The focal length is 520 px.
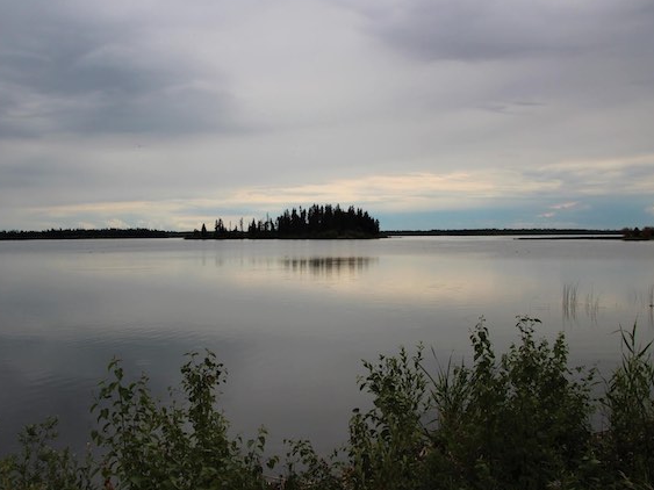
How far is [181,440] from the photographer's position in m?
8.66

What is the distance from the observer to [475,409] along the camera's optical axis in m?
11.4

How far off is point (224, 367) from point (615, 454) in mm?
15406

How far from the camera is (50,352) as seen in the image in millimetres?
24204

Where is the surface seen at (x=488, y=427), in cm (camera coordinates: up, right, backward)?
(-343, 301, -985)

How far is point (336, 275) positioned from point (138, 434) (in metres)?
59.0

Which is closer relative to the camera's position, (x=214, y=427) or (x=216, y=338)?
(x=214, y=427)

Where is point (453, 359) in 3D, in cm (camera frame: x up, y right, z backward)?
(-482, 530, -2202)

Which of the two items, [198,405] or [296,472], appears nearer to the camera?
[198,405]

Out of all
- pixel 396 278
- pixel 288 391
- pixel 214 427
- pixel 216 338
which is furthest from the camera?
pixel 396 278

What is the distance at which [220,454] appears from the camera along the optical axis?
868 centimetres

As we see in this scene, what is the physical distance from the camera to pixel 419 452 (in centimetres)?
1168

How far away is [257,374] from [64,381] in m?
7.27

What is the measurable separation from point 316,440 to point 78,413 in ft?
24.7

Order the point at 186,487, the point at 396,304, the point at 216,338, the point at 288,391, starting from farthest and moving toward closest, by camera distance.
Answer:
the point at 396,304, the point at 216,338, the point at 288,391, the point at 186,487

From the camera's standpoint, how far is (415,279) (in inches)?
2386

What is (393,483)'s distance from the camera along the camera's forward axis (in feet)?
26.6

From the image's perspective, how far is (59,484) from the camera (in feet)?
26.8

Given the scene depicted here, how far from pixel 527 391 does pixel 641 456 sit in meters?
2.06

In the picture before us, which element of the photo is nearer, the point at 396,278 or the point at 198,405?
the point at 198,405

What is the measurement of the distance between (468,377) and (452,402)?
16.6 ft

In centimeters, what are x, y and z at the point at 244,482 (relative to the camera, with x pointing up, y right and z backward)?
(-406, -141, -880)

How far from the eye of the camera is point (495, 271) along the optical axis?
69.7 meters
